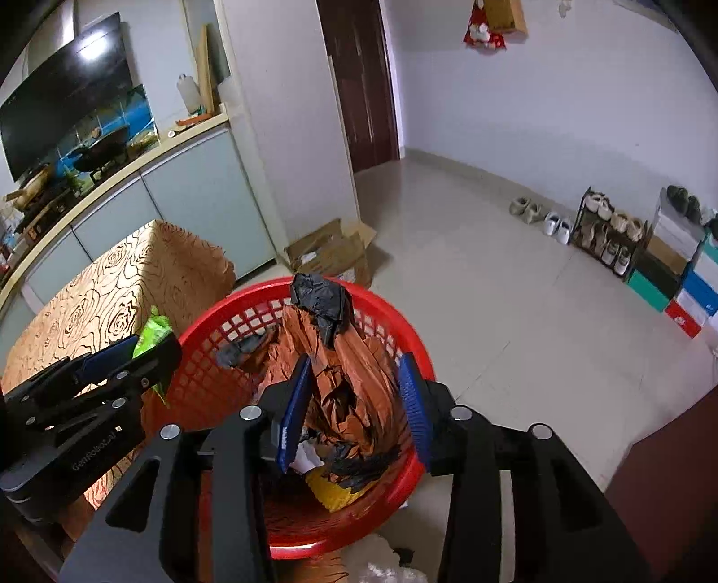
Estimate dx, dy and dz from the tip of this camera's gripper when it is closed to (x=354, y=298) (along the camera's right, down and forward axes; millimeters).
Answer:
(-3, -33, 76)

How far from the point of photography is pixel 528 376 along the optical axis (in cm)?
76.2

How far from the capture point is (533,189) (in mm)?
1383

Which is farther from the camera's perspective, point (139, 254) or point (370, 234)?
point (370, 234)

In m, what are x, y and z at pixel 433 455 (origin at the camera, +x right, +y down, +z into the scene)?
(0.020, 0.042, 0.061)

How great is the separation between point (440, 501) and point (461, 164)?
1964 mm

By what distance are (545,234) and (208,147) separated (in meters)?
1.638

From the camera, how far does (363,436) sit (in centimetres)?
9.9

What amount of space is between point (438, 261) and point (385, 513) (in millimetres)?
1167

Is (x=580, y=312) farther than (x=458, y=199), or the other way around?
(x=458, y=199)

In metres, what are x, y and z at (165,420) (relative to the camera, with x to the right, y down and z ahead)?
(-0.143, 0.094, 0.153)

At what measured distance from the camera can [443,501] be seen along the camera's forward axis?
21.86 inches

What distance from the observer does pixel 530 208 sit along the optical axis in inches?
50.42

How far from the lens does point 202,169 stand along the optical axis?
2.792ft

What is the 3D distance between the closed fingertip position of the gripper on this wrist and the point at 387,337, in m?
0.070

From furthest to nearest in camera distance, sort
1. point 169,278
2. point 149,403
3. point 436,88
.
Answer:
1. point 436,88
2. point 169,278
3. point 149,403

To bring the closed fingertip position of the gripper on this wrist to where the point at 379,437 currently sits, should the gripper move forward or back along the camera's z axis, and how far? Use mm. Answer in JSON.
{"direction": "back", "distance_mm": 29}

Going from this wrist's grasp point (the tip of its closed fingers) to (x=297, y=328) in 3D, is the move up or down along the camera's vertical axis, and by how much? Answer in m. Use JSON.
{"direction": "up", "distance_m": 0.021}

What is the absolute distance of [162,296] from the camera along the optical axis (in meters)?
0.303

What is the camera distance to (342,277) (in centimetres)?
101.3

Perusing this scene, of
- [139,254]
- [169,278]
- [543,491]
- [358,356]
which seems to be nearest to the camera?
[543,491]

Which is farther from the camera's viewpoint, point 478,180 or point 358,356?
point 478,180

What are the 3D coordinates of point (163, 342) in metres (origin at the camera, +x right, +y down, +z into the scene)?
(-0.110, 0.028, 0.127)

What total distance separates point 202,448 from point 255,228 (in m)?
1.207

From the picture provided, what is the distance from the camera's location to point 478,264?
1.141 meters

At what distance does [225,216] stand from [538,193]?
1736mm

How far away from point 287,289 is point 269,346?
98 mm
